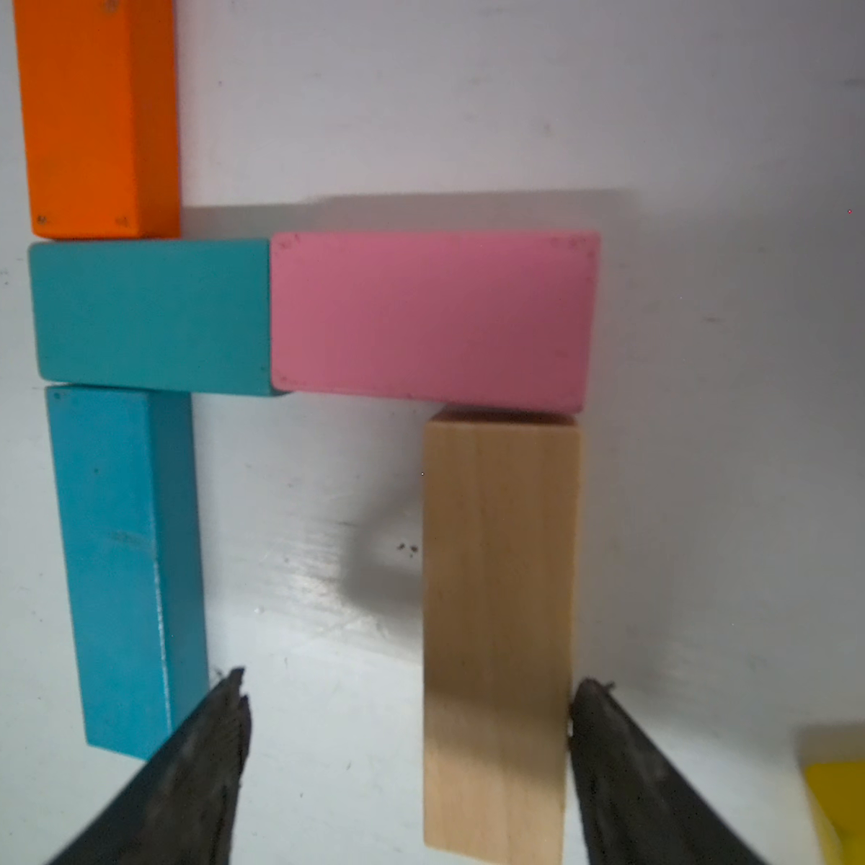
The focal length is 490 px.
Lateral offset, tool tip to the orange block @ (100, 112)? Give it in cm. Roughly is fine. 6 cm left
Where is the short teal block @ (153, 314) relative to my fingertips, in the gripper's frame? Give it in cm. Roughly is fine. 6 cm left, 6 cm up, 4 cm forward
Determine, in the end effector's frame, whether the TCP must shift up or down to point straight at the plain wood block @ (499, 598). up
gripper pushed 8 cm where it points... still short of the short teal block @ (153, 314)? no
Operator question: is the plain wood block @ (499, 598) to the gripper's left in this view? no
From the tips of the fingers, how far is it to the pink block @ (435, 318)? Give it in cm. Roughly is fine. 7 cm
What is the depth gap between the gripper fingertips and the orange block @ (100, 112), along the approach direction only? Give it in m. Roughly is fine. 0.05 m
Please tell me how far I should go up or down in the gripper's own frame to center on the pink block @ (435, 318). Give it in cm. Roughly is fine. 7 cm up
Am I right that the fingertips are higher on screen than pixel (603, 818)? yes
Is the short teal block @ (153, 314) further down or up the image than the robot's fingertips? up
